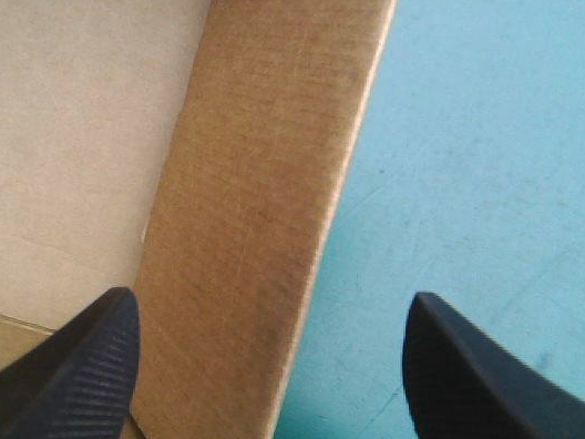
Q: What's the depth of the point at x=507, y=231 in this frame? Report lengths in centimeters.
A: 26.7
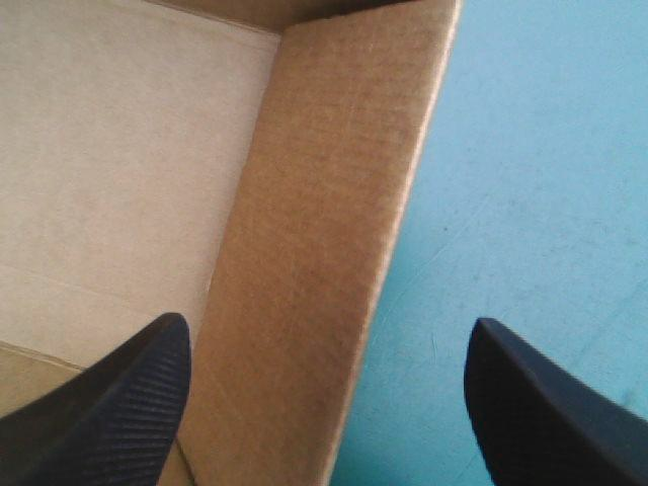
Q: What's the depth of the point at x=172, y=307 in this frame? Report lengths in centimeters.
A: 24.4
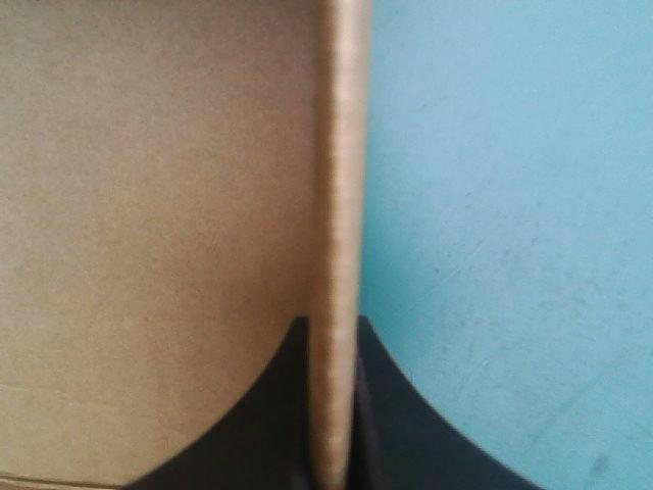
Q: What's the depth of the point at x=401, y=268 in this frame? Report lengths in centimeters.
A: 24.3
